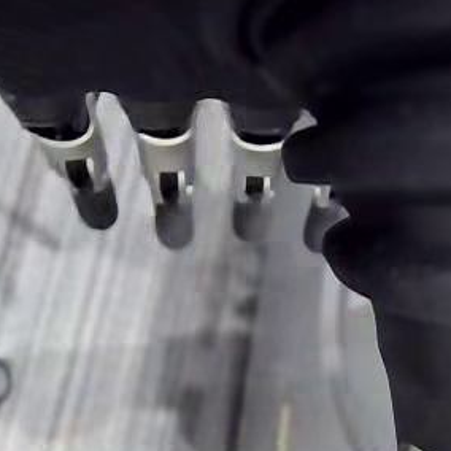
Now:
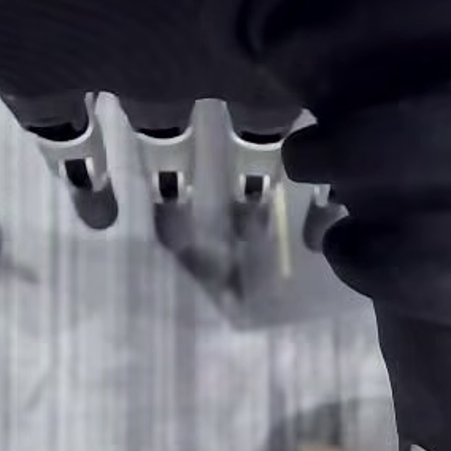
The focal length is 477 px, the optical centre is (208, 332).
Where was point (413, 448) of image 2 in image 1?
on the gripper
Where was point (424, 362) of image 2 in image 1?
on the gripper
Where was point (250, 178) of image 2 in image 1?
on the gripper
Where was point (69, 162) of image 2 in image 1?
on the gripper
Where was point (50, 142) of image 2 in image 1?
on the gripper
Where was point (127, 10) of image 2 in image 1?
on the gripper
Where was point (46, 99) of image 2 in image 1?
on the gripper
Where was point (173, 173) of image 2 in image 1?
on the gripper
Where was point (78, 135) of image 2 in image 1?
on the gripper
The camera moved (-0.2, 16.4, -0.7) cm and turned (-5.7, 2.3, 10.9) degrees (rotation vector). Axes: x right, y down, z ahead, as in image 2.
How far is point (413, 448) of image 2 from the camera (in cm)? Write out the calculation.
In image 1: it moves with the camera, so can't triangulate
Estimated depth ≈ 7.6 cm
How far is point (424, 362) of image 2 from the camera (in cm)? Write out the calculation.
In image 1: it moves with the camera, so can't triangulate
Estimated depth ≈ 6.6 cm
